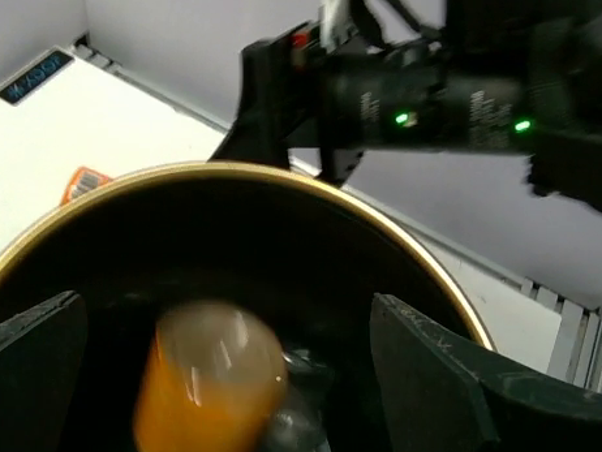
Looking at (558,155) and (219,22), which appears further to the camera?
(219,22)

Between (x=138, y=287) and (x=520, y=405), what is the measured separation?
23.4cm

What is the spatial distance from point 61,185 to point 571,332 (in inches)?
22.84

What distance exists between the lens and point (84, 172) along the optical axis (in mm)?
468

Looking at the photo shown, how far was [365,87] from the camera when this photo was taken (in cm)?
28.4

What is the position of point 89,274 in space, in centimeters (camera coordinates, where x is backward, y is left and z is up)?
(-24.0, 10.4, -2.4)

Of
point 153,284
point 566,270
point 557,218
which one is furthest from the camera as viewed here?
point 566,270

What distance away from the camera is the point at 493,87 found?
0.830 ft

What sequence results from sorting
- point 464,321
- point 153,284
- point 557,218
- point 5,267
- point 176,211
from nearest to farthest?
point 5,267 < point 464,321 < point 176,211 < point 153,284 < point 557,218

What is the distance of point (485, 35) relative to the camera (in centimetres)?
24.4

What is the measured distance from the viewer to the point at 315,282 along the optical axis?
11.38 inches

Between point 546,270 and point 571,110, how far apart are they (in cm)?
44.1

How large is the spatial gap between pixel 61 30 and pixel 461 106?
587 millimetres

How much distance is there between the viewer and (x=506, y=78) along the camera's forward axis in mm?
251

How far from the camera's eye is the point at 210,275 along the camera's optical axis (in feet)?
0.964

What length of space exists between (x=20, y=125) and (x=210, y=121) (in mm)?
230

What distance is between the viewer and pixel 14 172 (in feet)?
1.754

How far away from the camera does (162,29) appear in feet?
2.078

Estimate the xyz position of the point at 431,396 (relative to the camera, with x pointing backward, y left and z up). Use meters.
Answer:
(-0.101, -0.025, -0.033)

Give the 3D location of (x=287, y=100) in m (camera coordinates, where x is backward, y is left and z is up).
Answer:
(-0.277, 0.008, 0.067)

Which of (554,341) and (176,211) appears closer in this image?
(176,211)

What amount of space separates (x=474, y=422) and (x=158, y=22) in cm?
65.0

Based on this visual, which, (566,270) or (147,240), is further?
(566,270)
